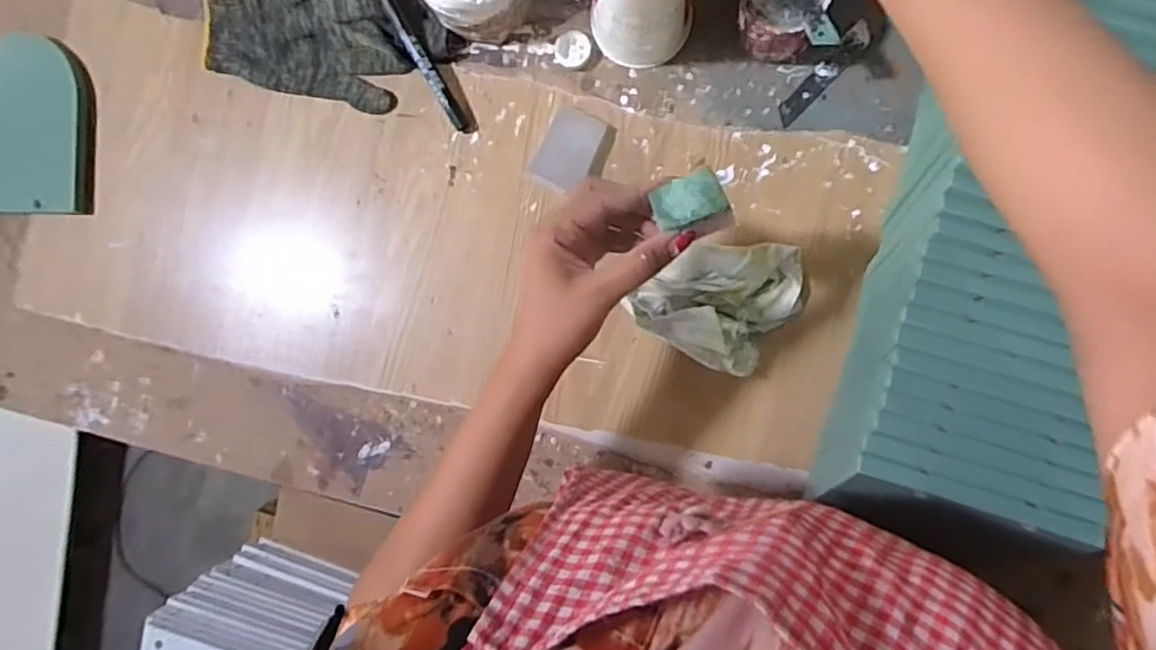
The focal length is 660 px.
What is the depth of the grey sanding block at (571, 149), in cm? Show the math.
Opposite edges: (593, 116), (556, 190)
Actual size ≈ 7.1 cm
Apparent size = √((593 - 556)² + (190 - 116)²) = 83 px
Depth = focal length × actual size / apparent size = 660 × 7.1 / 83 = 56.5 cm
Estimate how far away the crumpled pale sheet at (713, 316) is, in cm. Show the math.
Opposite edges: (621, 302), (804, 302)
Actual size ≈ 15.1 cm
Apparent size = 804 - 621 = 183 px
Depth = focal length × actual size / apparent size = 660 × 15.1 / 183 = 54.5 cm
